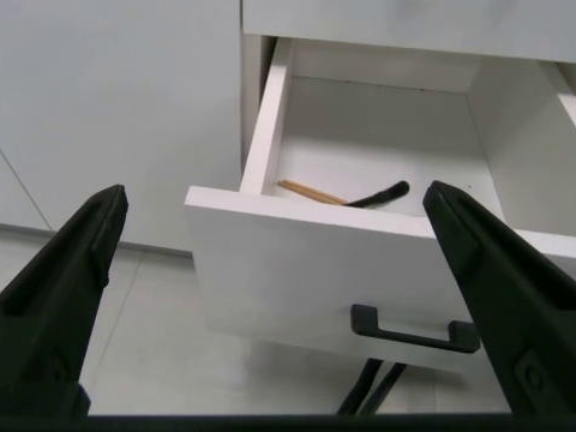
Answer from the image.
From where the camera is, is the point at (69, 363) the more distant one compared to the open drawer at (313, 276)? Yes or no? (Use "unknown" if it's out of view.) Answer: No.
